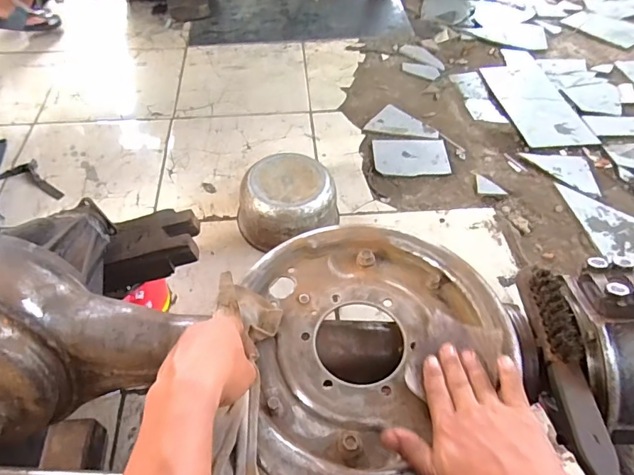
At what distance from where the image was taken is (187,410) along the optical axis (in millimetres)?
304

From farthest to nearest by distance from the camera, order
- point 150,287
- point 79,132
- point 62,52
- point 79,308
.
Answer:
point 62,52
point 79,132
point 150,287
point 79,308

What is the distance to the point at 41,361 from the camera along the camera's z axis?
45.8 centimetres

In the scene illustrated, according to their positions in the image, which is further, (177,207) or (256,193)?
(177,207)

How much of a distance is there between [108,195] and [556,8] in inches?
65.23

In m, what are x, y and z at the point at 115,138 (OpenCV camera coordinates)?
(-0.555, -0.272, 1.197)

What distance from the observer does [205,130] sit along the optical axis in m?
1.228

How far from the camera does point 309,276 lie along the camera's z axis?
530 millimetres

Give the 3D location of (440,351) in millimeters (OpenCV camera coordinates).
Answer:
(122, 114, 457)

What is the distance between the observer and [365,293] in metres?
0.511

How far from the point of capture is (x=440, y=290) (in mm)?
511

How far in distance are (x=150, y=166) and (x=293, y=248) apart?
29.28 inches

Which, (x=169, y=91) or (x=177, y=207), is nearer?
(x=177, y=207)

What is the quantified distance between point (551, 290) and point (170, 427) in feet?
1.330

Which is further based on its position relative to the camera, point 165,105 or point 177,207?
point 165,105

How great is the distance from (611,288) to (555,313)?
0.180ft

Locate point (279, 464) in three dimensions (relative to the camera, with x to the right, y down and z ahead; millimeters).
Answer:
(-34, 203, 400)

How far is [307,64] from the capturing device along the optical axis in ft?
4.727

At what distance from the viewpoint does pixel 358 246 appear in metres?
0.552

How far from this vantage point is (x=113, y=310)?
49.8 centimetres

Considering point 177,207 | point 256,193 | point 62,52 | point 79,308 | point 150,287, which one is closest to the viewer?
point 79,308

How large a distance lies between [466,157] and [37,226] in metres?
0.991

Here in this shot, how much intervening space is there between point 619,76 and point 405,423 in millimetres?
1424
